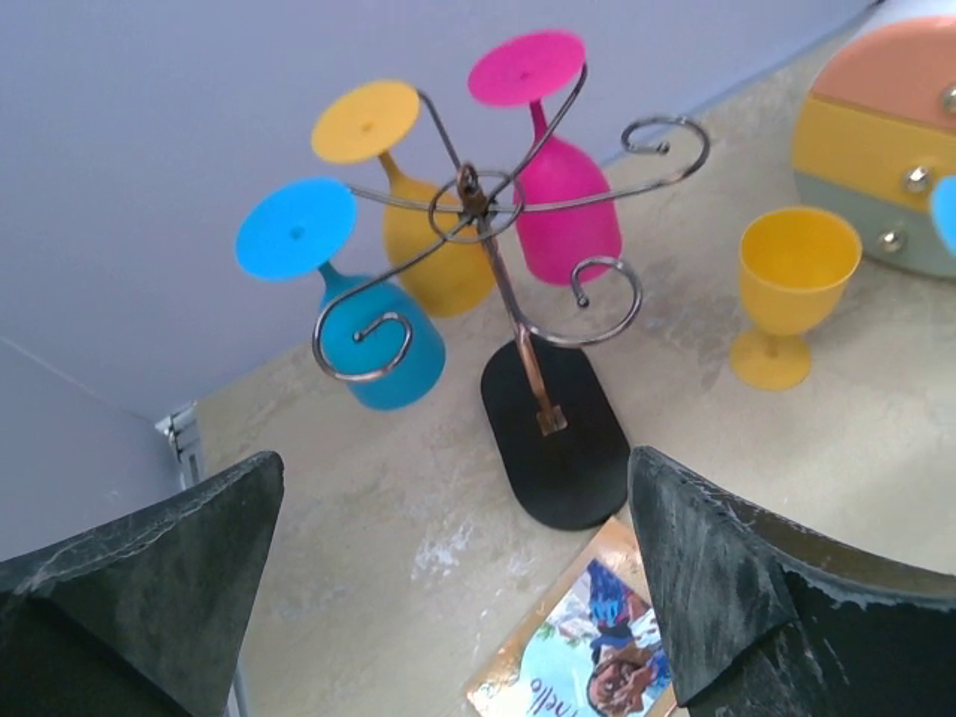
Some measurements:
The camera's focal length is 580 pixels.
Range to the book in inches? No need to be exact. Reply in plain English.
19 inches.
Estimate how far the book sits to the left or right of the gripper tips. (in inches) No need to be exact. Reply in plain English.
4 inches to the right or so.
